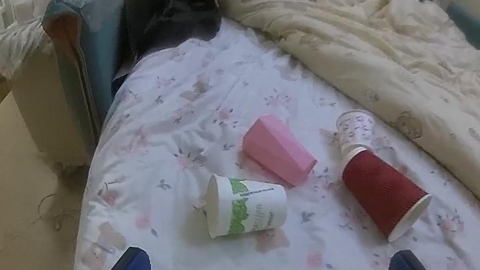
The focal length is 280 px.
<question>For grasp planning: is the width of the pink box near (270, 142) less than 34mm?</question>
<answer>No.</answer>
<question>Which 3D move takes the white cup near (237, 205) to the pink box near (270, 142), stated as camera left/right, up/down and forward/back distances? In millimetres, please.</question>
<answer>Right: 35mm / up: 74mm / forward: 90mm.</answer>
